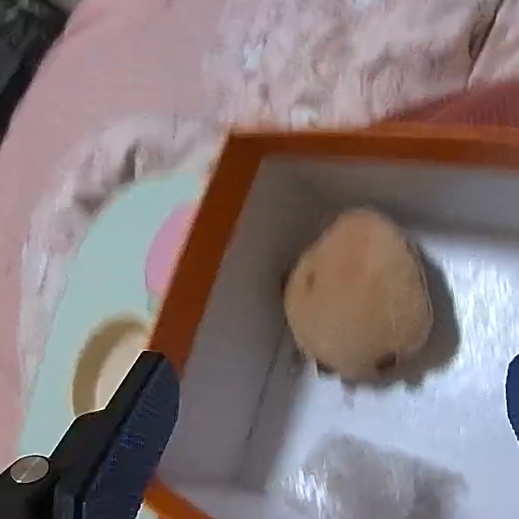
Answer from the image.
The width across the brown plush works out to 5.2 cm.
